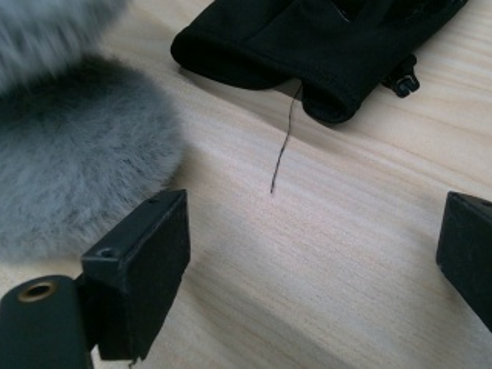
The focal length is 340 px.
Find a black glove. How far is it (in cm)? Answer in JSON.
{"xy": [337, 43], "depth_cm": 13.2}
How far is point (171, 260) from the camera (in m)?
0.077
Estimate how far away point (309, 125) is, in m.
0.133
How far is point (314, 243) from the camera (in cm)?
11.0
